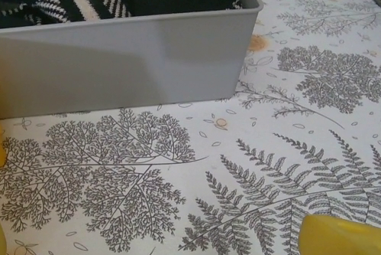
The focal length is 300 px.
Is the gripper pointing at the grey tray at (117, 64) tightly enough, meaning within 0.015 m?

no

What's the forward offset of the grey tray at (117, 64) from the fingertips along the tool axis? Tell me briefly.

The grey tray at (117, 64): 0.127 m.

